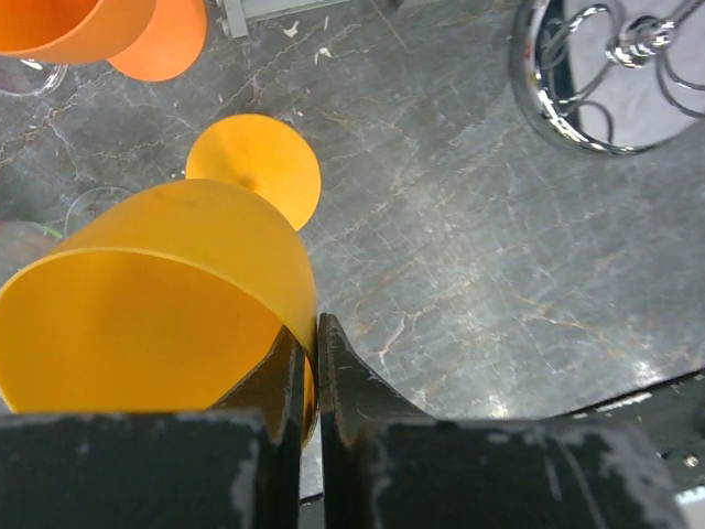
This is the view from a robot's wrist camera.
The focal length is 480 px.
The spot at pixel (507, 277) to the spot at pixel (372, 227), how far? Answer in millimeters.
about 111 mm

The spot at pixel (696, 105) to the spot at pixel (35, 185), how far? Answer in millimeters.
about 448 mm

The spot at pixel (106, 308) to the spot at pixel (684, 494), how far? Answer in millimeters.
about 517 mm

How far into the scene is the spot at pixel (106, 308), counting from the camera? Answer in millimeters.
about 155 mm

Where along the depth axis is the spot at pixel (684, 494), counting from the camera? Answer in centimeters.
about 44.4 cm

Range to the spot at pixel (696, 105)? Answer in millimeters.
about 326 mm

